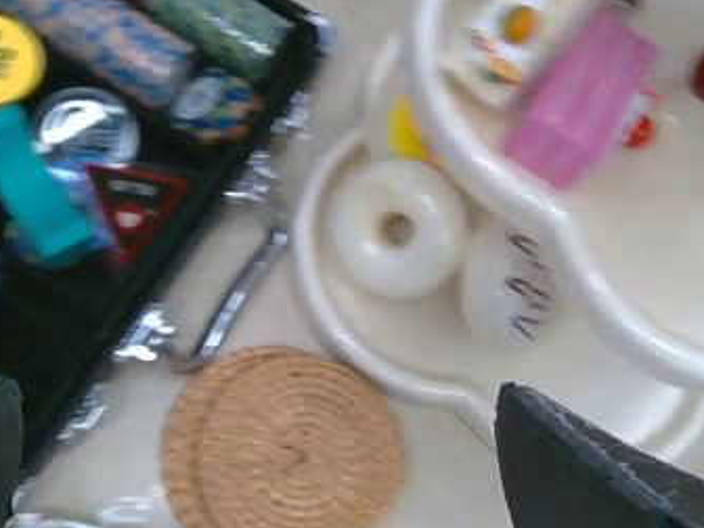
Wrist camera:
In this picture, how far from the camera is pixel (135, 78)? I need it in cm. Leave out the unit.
39.8
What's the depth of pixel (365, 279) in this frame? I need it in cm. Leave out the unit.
41.2
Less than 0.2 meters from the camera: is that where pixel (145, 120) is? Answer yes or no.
no
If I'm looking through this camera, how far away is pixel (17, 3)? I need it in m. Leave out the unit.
0.395
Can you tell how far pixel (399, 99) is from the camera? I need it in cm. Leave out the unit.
44.0
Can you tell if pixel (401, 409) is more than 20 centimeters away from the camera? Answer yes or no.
yes
